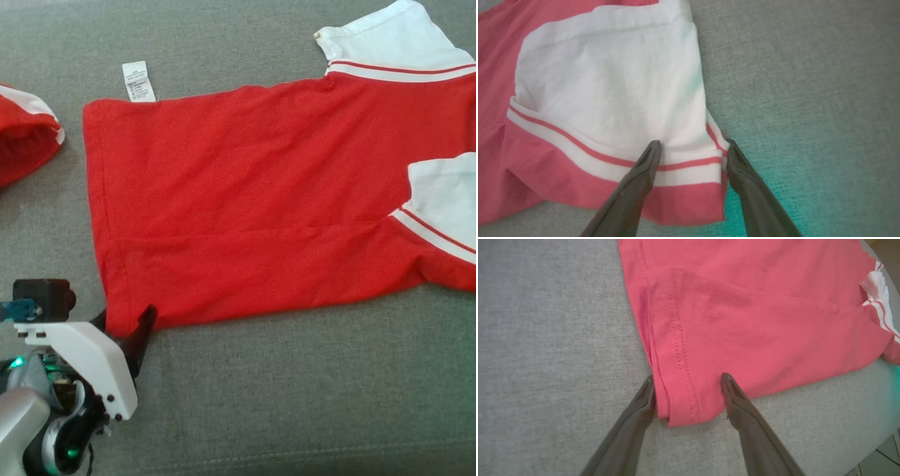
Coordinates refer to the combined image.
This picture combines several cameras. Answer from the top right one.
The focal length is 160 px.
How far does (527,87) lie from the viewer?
0.355 ft

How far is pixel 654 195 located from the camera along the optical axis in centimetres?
9.6

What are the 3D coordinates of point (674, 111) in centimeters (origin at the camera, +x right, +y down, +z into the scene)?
(-0.9, -1.2, 10.2)

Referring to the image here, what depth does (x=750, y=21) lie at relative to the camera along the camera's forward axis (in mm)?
111

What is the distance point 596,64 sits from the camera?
4.25 inches

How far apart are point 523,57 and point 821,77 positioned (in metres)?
0.20

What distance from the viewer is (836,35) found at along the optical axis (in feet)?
0.32

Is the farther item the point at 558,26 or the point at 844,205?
the point at 558,26

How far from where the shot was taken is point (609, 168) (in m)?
0.10

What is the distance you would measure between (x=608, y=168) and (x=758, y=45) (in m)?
0.12

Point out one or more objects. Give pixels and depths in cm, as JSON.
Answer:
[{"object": "sleeve", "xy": [609, 83], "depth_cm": 10.7}]

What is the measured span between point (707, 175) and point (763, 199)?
0.105 feet

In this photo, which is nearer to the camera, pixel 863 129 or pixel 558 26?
pixel 863 129

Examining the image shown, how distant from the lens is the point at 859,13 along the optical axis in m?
0.10

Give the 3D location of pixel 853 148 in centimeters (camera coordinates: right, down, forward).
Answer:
(9.1, 1.0, 8.7)

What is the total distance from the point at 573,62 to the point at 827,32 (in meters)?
0.17

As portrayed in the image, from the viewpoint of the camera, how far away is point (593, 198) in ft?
0.31
